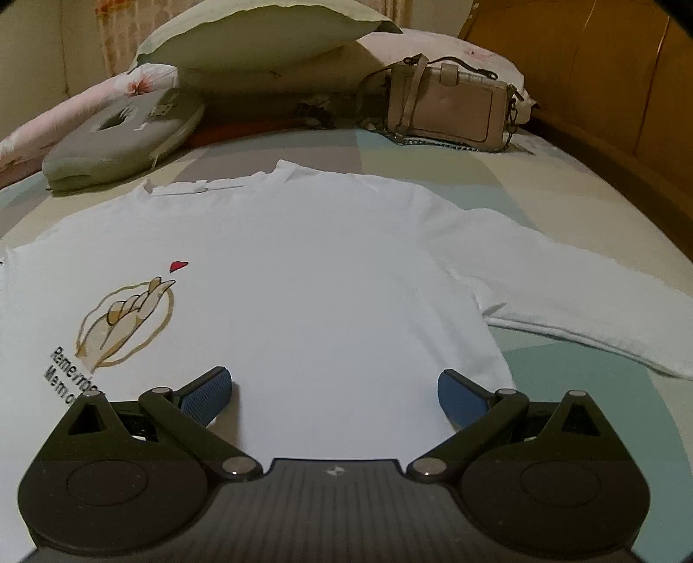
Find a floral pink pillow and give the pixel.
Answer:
(73,108)

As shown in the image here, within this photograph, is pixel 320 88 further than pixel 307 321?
Yes

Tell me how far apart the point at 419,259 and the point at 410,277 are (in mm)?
22

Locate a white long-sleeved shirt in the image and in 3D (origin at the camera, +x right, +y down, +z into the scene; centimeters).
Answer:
[311,277], at (-1.5, -1.3, 20.3)

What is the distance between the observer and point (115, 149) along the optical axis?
14.54 inches

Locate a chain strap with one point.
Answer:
(485,149)

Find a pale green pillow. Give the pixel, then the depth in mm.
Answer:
[263, 34], 384 mm

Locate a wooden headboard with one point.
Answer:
(606, 95)

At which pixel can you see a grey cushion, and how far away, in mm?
[125, 134], 389 mm

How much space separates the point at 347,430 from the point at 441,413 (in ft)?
0.14

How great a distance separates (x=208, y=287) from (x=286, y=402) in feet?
0.33

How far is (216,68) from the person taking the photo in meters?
0.47

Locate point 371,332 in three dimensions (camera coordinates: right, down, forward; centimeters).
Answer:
(1.9, 1.8, 16.7)

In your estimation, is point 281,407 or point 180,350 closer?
point 281,407

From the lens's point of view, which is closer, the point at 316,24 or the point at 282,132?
the point at 316,24

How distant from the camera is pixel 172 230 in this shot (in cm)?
25.7

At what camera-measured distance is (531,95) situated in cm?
64.9

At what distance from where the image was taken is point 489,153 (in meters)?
0.44

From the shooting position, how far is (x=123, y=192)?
361mm

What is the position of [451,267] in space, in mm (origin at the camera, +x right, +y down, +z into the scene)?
(79, -21, 208)

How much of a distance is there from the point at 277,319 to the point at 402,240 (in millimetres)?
114

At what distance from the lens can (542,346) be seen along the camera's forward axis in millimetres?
159

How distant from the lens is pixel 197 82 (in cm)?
50.6
